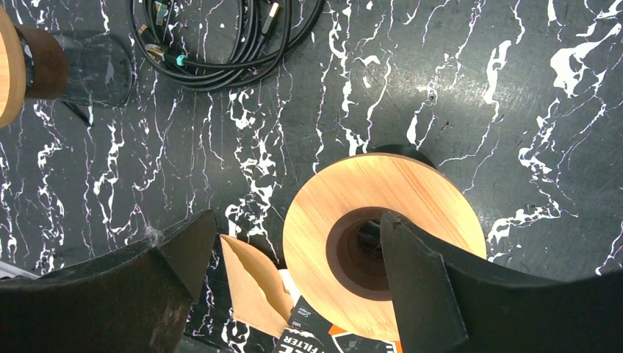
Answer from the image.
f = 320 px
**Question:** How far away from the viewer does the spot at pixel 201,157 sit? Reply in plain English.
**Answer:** Depth: 38.3 cm.

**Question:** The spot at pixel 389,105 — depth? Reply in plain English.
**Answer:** About 30.7 cm.

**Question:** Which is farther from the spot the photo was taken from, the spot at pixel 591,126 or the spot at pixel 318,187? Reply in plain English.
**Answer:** The spot at pixel 591,126 is more distant.

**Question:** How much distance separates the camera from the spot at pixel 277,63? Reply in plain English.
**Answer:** 31.2 cm, roughly.

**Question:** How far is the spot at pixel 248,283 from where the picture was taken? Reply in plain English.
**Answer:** Around 35.8 cm.

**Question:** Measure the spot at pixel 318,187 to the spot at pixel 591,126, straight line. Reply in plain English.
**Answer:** approx 24.5 cm

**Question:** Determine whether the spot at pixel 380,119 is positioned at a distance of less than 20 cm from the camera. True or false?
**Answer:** False

